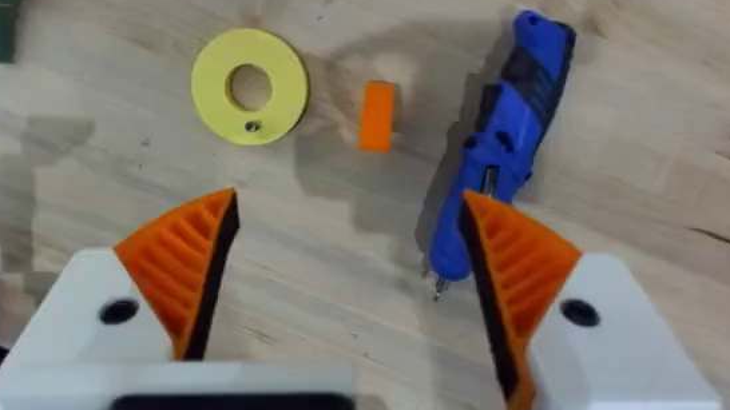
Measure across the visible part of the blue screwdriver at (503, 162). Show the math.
Physical size ~ 5.2 cm
Edge pixels: (463, 147), (531, 173)
Apparent size = sqrt((531 - 463)**2 + (173 - 147)**2) = 73 px
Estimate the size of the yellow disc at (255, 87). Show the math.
Physical size ~ 8.9 cm
Edge pixels: (191, 87), (306, 87)
Apparent size = 306 - 191 = 115 px
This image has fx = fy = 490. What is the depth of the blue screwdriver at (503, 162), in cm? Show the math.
Distance from the camera = focal length * physical size / apparent size = 490 * 5.2 / 73 = 34.9 cm
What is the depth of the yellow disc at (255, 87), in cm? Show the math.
Distance from the camera = focal length * physical size / apparent size = 490 * 8.9 / 115 = 37.9 cm
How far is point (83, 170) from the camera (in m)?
0.41
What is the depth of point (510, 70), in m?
0.35
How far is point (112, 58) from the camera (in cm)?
39.2
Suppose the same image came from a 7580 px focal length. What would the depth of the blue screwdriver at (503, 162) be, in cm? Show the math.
Distance from the camera = focal length * physical size / apparent size = 7580 * 5.2 / 73 = 539.9 cm
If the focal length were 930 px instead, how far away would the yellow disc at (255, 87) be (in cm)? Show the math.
Distance from the camera = focal length * physical size / apparent size = 930 * 8.9 / 115 = 72.0 cm
